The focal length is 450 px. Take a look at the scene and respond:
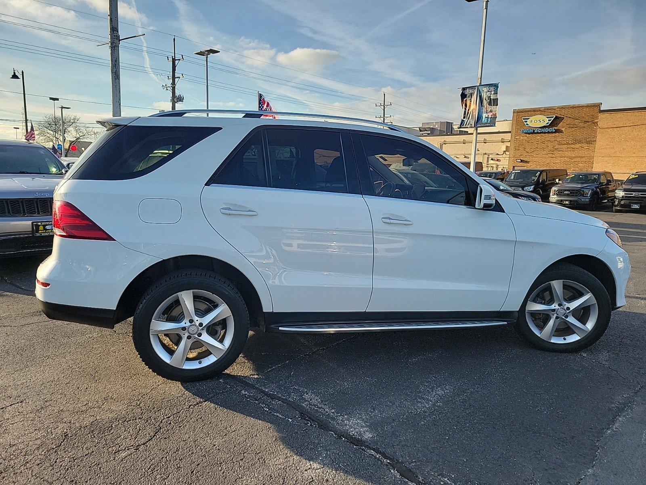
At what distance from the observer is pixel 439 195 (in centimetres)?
362

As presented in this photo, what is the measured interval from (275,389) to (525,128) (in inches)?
1632

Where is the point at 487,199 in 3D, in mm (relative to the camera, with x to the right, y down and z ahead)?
(1298, -338, 3539)

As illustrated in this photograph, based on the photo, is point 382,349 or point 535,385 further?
point 382,349

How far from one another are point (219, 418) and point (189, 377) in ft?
1.69

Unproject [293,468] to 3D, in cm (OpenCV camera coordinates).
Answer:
(-16, 119, 236)

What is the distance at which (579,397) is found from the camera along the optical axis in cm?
319

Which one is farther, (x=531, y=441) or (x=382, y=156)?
(x=382, y=156)

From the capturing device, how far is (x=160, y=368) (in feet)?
10.3

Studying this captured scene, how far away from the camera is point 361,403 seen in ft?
9.91

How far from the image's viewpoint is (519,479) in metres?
2.32

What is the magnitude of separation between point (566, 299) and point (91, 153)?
4.01 meters

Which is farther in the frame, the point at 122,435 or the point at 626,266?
the point at 626,266

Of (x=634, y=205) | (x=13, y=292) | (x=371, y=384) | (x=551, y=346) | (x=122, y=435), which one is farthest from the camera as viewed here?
(x=634, y=205)

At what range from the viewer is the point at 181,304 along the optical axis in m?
3.12

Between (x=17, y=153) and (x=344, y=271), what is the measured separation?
7.00 meters

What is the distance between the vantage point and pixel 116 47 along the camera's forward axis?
41.6 feet

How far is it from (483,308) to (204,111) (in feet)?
8.97

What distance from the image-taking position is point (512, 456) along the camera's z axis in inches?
99.0

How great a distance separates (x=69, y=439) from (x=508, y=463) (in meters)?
2.45

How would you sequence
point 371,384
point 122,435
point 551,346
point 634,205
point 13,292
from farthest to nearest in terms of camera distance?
point 634,205 → point 13,292 → point 551,346 → point 371,384 → point 122,435

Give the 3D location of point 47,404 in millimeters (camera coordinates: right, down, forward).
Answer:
(-1785, 1051, 2916)

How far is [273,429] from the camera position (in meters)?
2.71
